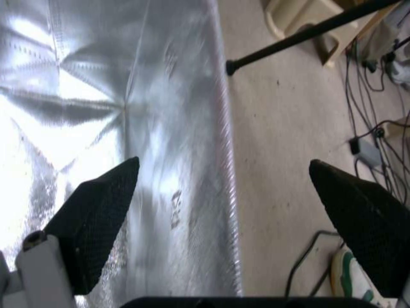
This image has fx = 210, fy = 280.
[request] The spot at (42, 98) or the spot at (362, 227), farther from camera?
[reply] The spot at (42, 98).
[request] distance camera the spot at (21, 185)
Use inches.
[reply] Roughly 11.1 inches.
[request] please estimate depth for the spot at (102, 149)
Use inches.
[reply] Roughly 13.5 inches.
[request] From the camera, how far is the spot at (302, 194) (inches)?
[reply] Roughly 21.6 inches.
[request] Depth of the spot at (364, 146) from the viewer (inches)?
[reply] Roughly 28.7 inches.
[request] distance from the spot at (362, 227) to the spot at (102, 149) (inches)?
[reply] Roughly 13.9 inches.
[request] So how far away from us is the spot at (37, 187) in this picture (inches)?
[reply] Roughly 11.4 inches.
